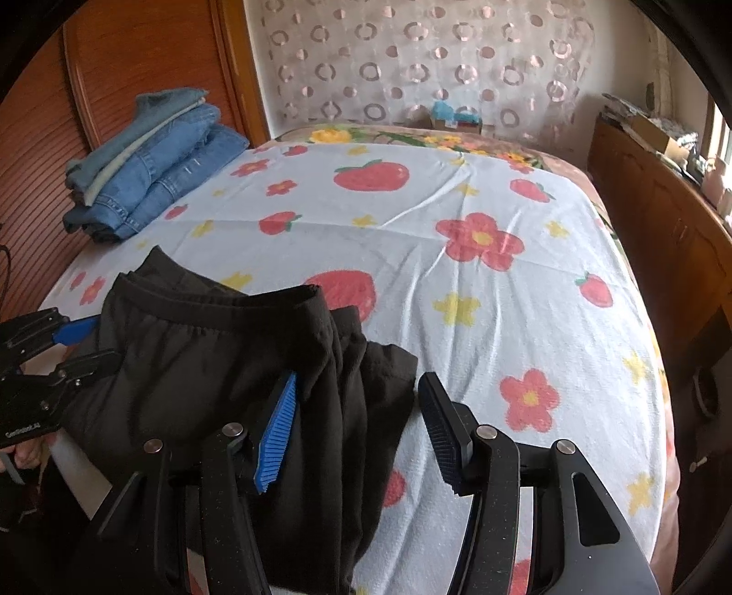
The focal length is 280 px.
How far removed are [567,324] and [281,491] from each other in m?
0.172

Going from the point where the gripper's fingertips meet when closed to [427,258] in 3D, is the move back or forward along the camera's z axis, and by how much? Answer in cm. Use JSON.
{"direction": "forward", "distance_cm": 5.0}

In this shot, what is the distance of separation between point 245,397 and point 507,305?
0.482ft

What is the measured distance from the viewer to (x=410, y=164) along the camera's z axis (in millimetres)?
279

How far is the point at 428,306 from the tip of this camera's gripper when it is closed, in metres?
0.058

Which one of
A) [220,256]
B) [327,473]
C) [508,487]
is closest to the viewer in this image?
[508,487]

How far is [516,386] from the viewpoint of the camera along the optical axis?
118 millimetres

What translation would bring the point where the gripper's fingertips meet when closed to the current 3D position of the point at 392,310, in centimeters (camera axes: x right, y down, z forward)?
(1.8, -3.3, 2.7)

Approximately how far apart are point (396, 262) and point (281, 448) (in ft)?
0.431

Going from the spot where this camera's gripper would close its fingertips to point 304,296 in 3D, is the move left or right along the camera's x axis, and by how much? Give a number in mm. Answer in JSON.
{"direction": "left", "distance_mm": 24}

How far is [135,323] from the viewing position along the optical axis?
0.459 feet

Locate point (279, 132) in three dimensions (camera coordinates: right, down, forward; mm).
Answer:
(-645, -1396, 1942)

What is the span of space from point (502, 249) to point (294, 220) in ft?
0.538

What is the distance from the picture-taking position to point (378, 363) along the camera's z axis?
12.1 cm

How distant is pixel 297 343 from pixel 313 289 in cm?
2.4

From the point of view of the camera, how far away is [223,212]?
252mm

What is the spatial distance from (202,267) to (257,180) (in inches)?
5.84

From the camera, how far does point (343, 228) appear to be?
0.209 metres

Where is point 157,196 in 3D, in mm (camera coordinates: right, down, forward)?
(-247, -132, 264)

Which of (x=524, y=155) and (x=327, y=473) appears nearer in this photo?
(x=327, y=473)

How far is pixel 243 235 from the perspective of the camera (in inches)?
8.61

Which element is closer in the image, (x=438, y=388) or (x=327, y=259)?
(x=438, y=388)

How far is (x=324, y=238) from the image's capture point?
20.3cm

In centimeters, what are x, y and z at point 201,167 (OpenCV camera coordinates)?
(-21.2, -18.5, 30.7)

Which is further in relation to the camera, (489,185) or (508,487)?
(489,185)

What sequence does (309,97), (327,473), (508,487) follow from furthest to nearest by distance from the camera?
(309,97)
(327,473)
(508,487)

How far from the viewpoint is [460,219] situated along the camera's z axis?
0.673ft
